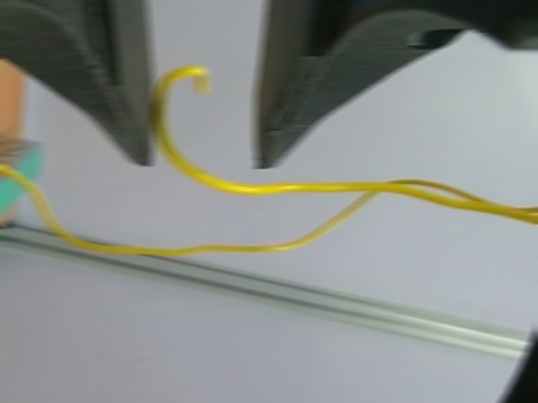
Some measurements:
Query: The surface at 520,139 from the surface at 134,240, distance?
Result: 52 centimetres
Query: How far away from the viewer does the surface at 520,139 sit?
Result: 77 centimetres
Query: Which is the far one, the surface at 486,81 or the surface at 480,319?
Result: the surface at 480,319
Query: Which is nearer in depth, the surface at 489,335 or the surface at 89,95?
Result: the surface at 89,95
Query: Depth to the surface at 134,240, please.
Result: 82 centimetres
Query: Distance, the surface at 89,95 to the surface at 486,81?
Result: 71 centimetres
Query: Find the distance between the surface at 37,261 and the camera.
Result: 77 centimetres
